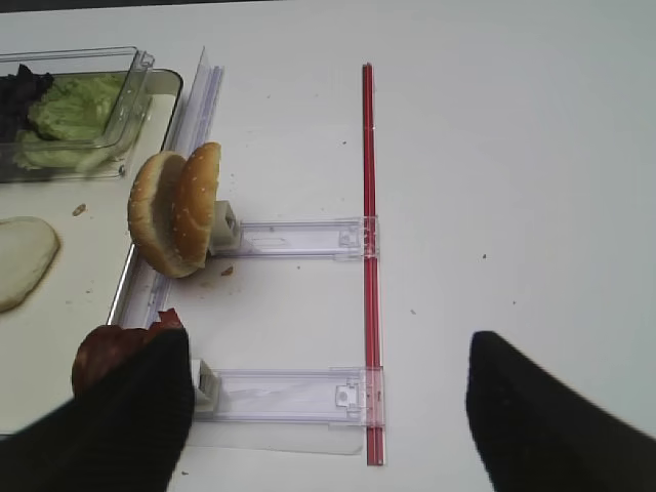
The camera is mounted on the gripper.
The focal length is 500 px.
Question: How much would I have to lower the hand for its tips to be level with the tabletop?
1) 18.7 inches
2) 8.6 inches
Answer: 2

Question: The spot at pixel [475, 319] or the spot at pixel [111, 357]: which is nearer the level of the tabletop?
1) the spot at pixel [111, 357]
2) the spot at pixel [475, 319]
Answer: 2

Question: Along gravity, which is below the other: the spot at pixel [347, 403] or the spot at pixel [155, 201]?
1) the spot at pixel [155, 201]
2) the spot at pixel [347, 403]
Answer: 2

